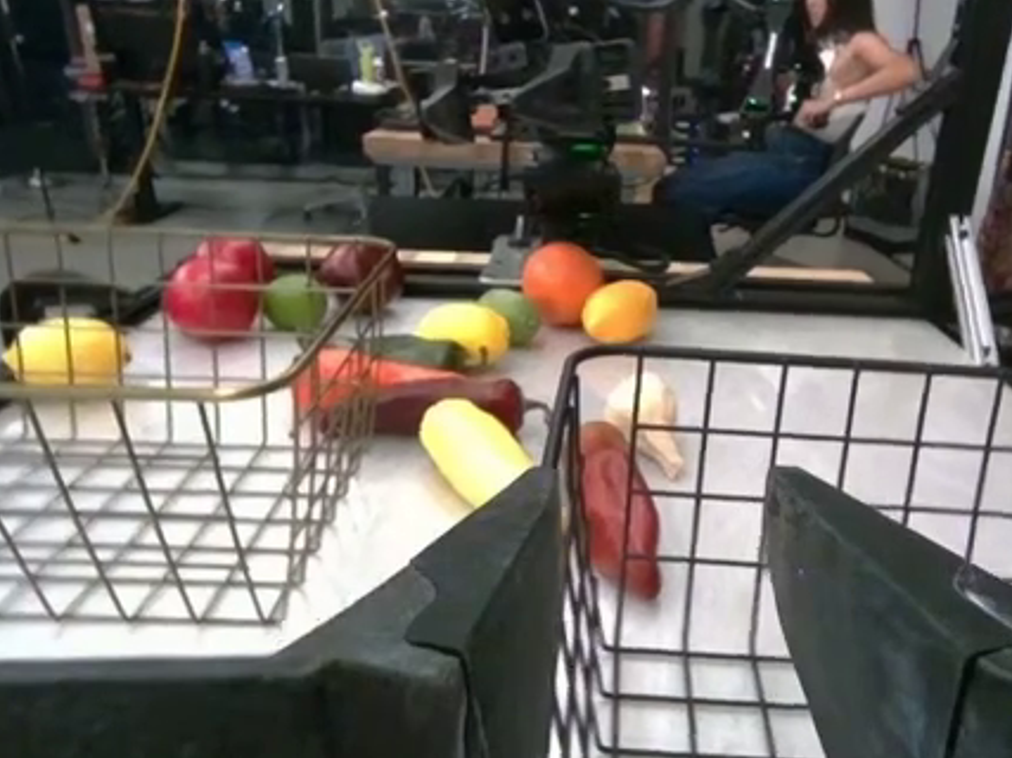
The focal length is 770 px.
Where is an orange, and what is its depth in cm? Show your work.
Position in the image: (562, 271)
Edges: (527, 263), (586, 298)
Size in pixels = sqrt((586 - 527)^2 + (298 - 263)^2) = 69 px
True size ≈ 6.1 cm
Depth = focal length * true size / size in pixels = 770 * 6.1 / 69 = 68.1 cm
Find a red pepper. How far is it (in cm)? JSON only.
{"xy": [619, 510], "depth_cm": 36.6}
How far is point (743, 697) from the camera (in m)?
0.304
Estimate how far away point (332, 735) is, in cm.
3.6
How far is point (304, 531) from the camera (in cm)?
37.6
